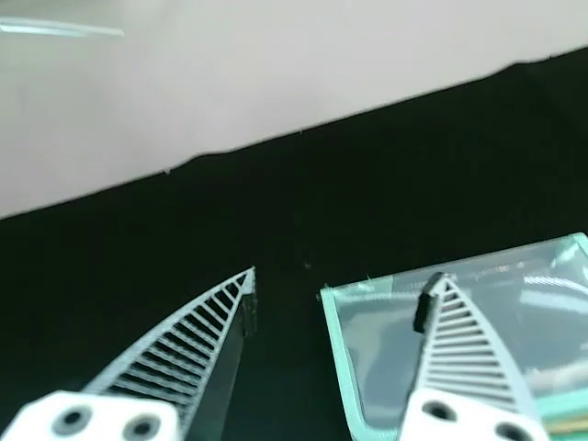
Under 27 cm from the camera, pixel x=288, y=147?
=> no
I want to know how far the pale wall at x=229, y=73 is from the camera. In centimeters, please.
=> 47.9 cm
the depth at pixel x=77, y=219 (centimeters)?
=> 46.5 cm
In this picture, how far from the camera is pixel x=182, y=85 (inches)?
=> 19.1 in
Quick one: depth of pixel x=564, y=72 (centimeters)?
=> 48.4 cm
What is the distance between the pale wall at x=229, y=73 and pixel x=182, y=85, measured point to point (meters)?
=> 0.057 m
